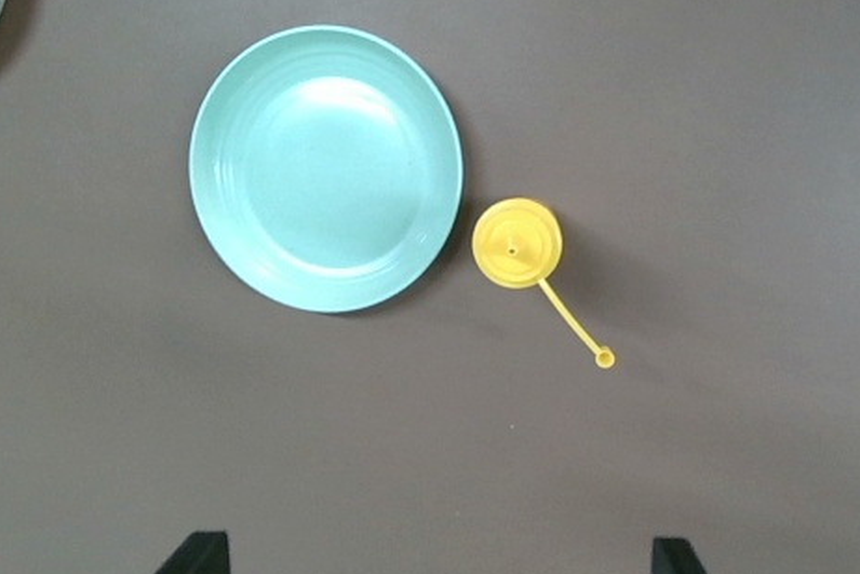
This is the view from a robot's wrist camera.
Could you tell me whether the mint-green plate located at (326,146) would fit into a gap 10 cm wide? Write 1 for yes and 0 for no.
0
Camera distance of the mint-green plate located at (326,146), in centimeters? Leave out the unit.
52.6
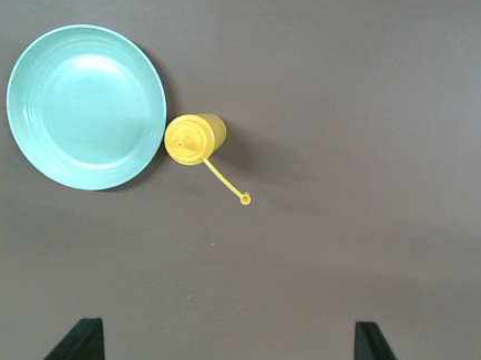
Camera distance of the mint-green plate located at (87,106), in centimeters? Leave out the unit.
54.1
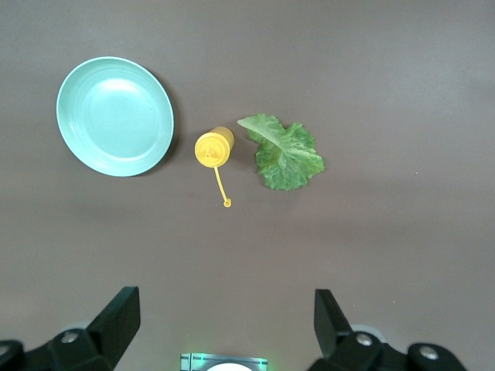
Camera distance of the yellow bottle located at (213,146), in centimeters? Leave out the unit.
39.1
